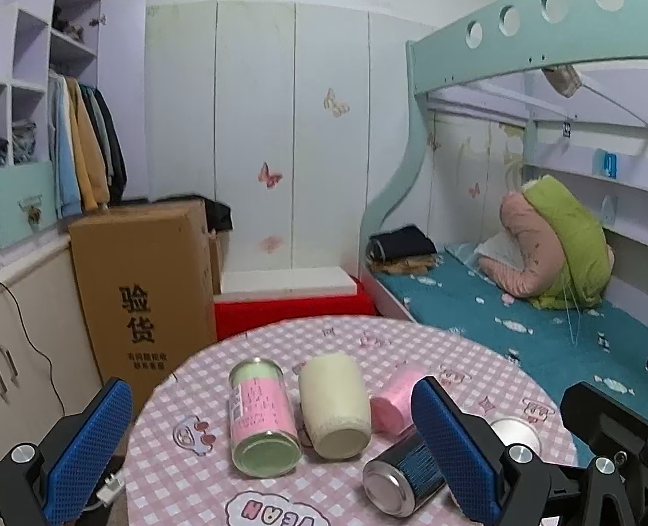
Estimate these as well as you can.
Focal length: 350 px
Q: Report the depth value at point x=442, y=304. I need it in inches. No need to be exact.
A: About 55 inches from the camera.
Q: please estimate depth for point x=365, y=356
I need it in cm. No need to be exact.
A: Maybe 53 centimeters.
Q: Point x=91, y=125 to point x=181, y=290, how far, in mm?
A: approx 796 millimeters
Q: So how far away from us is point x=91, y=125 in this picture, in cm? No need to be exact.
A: It's 110 centimeters away.
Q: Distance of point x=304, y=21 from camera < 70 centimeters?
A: no
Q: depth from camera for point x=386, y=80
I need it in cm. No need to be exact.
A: 170 centimeters or so.
